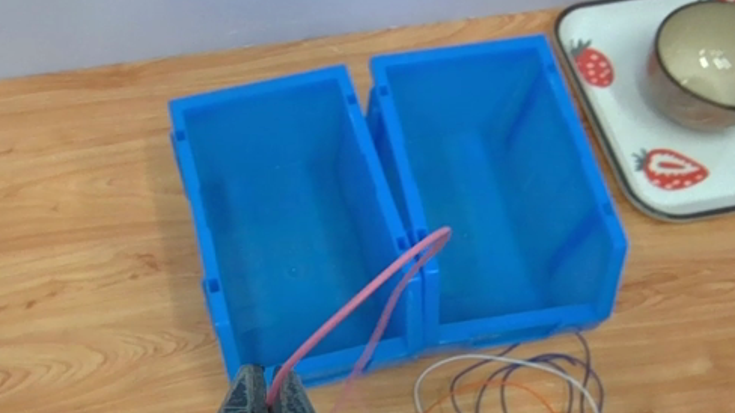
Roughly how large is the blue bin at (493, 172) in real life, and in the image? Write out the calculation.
True span ≈ 24.8 cm
Opposite edges: (462, 47), (538, 337)
Span in the image = √((538 − 462)² + (337 − 47)²) = 300 px
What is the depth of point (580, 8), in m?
0.686
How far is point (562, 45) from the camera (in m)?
0.673
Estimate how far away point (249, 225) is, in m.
0.607
